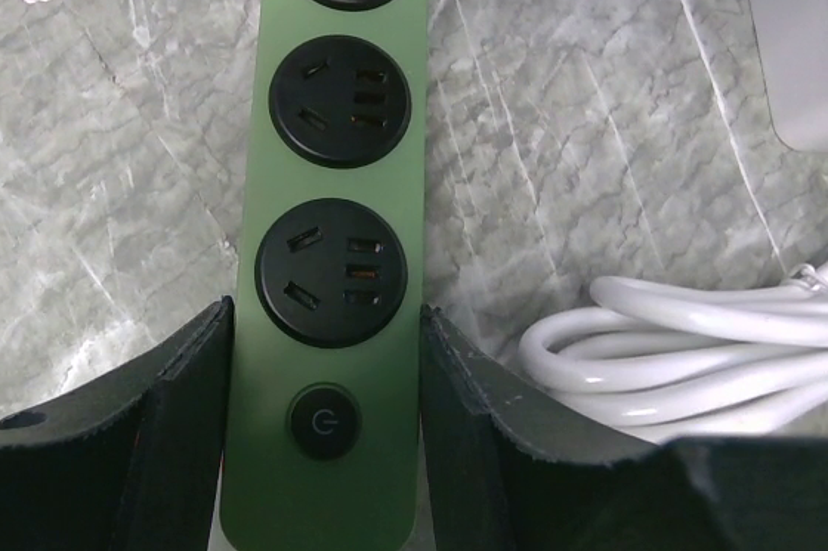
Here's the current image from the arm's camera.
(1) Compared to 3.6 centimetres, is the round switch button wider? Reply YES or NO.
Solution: NO.
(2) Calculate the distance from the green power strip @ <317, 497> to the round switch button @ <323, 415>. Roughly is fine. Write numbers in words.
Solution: Two centimetres.
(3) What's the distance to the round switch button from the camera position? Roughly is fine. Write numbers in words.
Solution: Thirteen centimetres.
